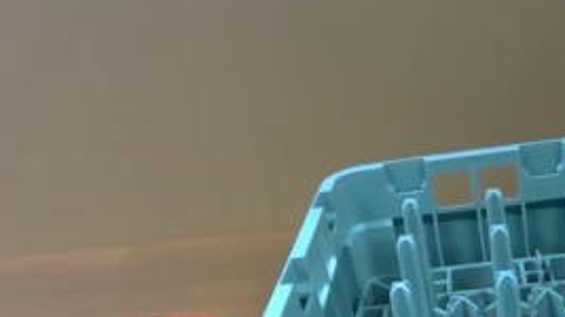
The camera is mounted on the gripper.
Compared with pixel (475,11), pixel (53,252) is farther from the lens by 191 mm.
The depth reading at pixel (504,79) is 561 mm.
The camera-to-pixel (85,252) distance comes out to 725 mm.
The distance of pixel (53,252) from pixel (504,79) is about 478 mm.
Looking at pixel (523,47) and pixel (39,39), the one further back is pixel (39,39).
